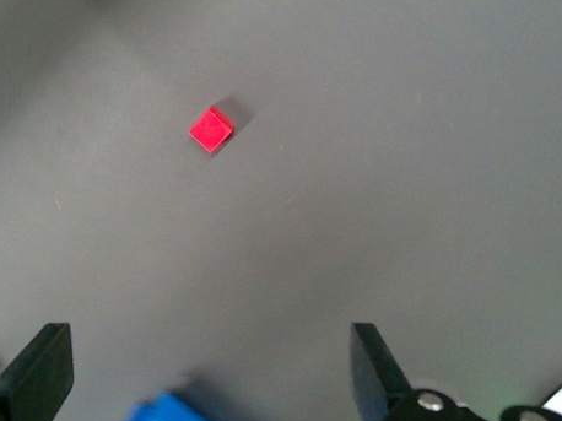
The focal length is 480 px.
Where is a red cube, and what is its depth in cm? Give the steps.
Location: (211, 129)
Opposite edges: (199, 142), (225, 116)
Span in the image = √((225 - 199)² + (142 - 116)²) = 37 px
Real span ≈ 4.3 cm
Distance = focal length · real span / span in the image = 480 · 4.3 / 37 = 55.8 cm
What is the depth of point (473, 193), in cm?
55.0
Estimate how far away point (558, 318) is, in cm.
57.9
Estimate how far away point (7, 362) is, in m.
0.677
